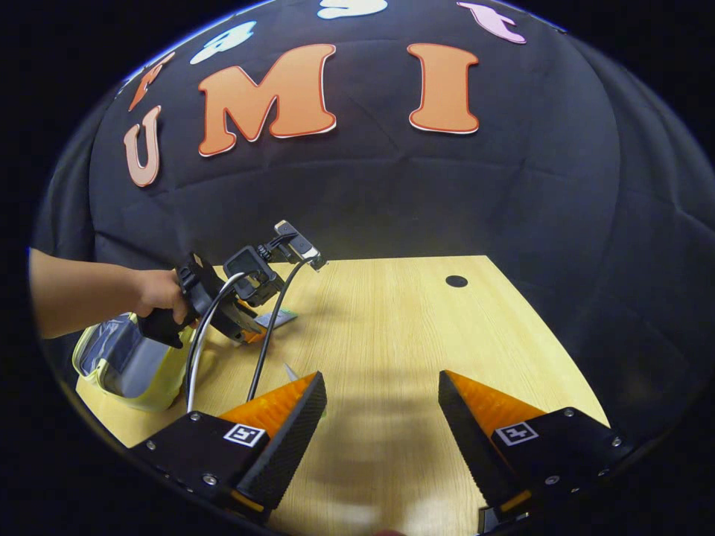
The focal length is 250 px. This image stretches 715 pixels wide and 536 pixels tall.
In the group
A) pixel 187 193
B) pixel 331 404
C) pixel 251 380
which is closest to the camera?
pixel 331 404

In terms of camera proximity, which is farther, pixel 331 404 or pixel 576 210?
pixel 576 210

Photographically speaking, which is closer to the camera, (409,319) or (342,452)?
(342,452)

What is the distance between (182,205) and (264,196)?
310 mm

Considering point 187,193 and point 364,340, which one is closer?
point 364,340

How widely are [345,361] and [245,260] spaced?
0.759 feet

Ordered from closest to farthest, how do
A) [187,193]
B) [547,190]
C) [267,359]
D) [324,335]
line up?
1. [267,359]
2. [324,335]
3. [547,190]
4. [187,193]

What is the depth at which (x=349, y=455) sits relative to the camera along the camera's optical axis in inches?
8.15

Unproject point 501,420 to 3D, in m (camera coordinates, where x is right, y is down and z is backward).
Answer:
(0.062, 0.078, -0.071)

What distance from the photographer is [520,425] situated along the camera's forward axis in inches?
2.29

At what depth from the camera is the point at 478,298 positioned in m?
0.46

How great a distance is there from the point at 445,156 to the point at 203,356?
697 millimetres

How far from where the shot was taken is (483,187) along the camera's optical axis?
1.619ft

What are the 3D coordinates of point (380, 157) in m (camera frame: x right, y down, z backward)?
(0.045, -0.278, -0.478)

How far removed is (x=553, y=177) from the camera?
431 mm

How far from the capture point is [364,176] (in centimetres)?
51.1

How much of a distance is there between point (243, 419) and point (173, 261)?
0.92 m

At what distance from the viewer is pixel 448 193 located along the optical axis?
517mm

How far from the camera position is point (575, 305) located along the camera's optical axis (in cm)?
59.4

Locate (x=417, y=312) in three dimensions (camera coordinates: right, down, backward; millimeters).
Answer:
(116, 97, -448)

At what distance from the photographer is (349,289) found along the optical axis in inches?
21.27

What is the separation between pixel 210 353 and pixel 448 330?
46.1cm

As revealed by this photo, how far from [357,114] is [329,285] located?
1.478 ft
